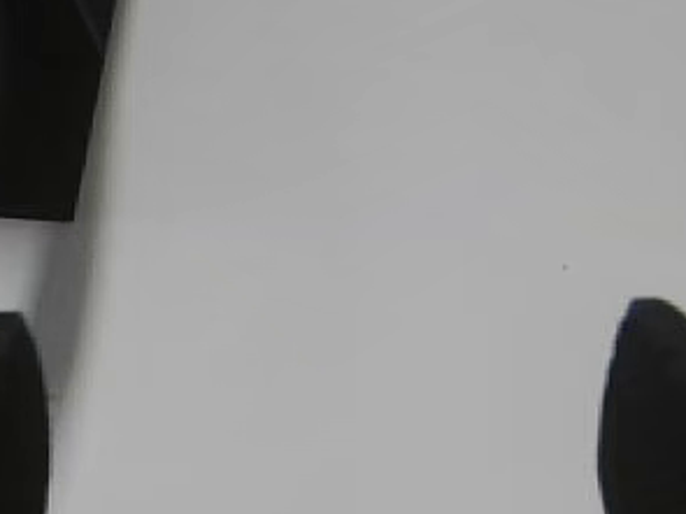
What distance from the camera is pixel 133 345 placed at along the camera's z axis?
0.381 meters

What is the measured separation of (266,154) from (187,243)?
0.049 metres

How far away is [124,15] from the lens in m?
0.459

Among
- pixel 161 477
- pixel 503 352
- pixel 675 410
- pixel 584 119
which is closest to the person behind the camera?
pixel 675 410

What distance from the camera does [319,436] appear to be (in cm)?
37.0

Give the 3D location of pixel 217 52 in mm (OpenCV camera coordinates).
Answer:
(-50, -82, 453)

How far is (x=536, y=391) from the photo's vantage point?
0.386 m

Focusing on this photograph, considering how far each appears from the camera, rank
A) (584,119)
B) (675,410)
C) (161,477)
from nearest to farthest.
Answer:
(675,410), (161,477), (584,119)

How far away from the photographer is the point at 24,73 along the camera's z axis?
42.6 cm

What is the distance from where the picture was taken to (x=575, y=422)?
38.1 cm

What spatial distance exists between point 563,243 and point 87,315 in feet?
0.563

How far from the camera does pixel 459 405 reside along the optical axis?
0.380 meters

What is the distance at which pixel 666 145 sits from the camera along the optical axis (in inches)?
17.66

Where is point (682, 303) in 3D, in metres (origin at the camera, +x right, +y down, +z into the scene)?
(0.121, 0.016, 0.410)

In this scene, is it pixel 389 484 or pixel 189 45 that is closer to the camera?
pixel 389 484

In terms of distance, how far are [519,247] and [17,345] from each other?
1.053 feet

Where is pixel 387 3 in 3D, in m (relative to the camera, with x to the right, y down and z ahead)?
(0.019, -0.107, 0.476)

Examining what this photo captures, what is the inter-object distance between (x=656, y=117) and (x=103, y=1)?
229mm

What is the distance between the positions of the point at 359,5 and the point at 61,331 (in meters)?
0.188

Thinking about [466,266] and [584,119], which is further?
[584,119]

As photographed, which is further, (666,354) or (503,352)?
(503,352)

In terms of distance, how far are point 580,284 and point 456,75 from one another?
103mm

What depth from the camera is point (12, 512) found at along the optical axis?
0.110 meters
